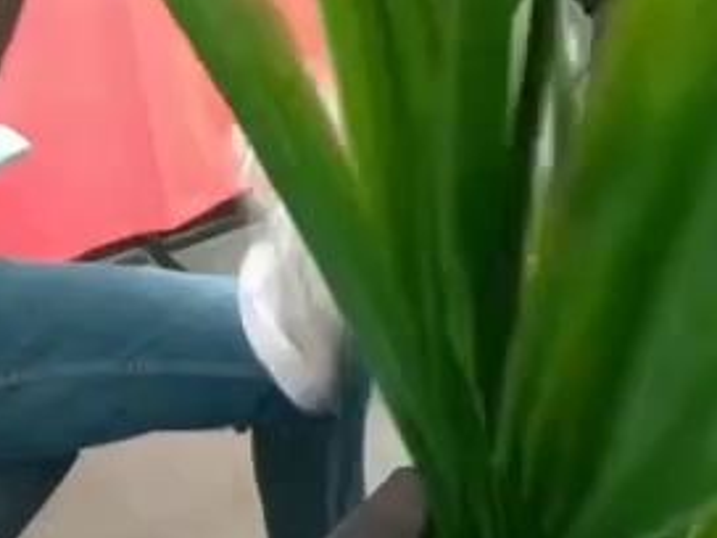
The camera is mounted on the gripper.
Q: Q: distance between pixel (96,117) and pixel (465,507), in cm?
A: 196.9cm
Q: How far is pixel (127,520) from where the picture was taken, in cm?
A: 126.7cm
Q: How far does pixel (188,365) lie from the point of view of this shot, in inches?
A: 31.4in
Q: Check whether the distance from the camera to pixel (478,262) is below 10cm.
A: Yes
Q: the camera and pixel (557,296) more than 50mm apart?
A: Yes
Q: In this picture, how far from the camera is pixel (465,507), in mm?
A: 86mm
